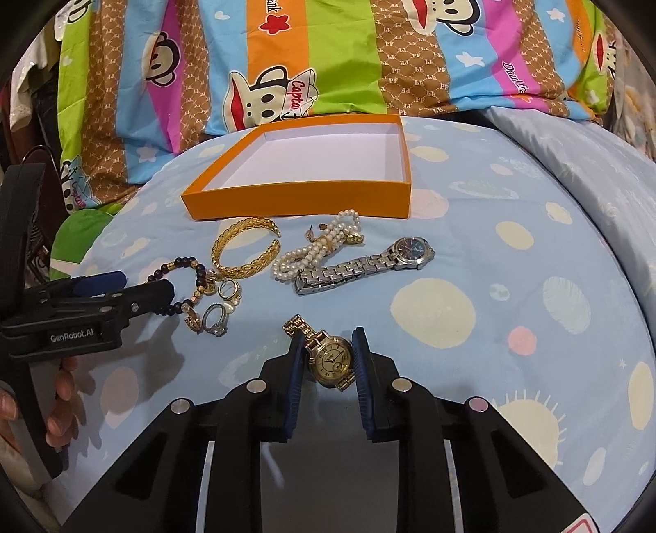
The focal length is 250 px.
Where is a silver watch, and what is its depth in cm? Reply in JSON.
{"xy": [411, 252], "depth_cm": 15.8}
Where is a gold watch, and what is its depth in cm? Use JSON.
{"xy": [329, 352], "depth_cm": 10.8}
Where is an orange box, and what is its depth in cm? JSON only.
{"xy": [315, 165], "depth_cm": 26.9}
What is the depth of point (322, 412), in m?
0.109
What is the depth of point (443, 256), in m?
0.159
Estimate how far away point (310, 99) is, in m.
0.439
